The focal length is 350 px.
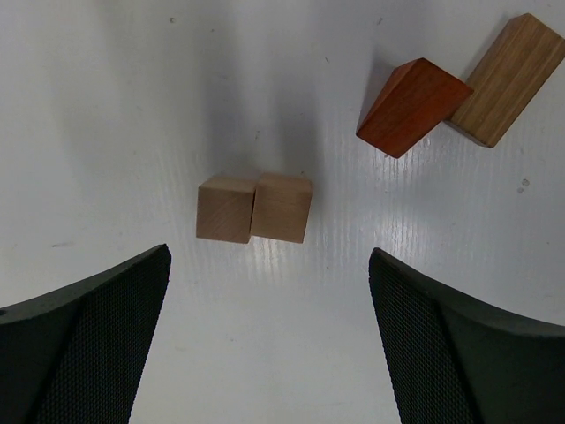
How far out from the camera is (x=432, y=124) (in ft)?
0.563

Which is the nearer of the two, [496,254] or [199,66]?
[199,66]

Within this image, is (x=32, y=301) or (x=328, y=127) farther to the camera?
(x=328, y=127)

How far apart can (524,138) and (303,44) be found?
0.137m

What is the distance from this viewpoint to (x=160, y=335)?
9.80 inches

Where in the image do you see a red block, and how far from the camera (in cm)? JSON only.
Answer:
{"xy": [413, 106], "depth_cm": 16.7}

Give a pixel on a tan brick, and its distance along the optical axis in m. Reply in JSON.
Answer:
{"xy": [507, 79], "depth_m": 0.173}

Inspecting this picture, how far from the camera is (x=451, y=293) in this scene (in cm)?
9.6

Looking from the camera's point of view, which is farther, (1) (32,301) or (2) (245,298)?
(2) (245,298)

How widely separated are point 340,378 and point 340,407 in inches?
1.09

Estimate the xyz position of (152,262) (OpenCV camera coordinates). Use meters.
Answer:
(-0.049, 0.018, 0.131)

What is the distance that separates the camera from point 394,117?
176 mm

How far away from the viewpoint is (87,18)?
18.9 centimetres

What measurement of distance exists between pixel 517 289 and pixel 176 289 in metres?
0.228

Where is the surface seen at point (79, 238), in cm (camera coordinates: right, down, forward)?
(-13.5, 1.6, 22.9)

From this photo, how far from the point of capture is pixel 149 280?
12.9 centimetres

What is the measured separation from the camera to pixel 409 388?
0.103 metres

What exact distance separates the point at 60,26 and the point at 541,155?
0.283 meters

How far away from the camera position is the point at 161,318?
0.245 meters
